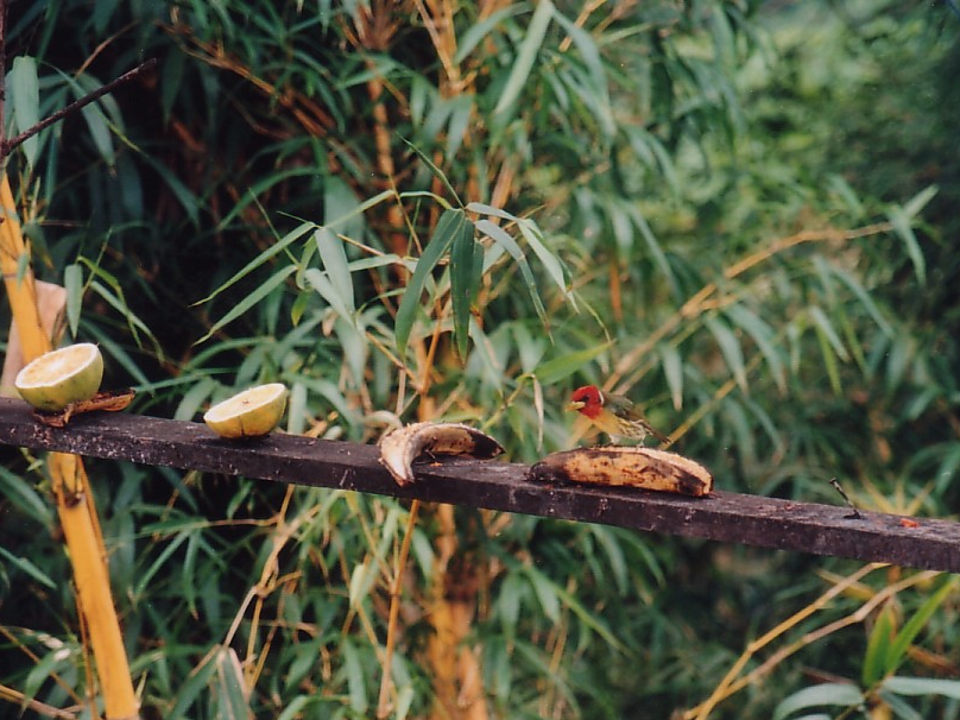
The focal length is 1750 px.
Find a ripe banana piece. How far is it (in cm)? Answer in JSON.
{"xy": [626, 469], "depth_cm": 137.6}
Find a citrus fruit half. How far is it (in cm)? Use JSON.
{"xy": [61, 377], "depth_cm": 148.1}
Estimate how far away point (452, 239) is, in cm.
136.3
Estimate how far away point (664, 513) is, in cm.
132.6
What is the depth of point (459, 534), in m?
2.058
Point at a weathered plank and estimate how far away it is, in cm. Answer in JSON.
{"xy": [562, 501], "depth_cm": 134.8}
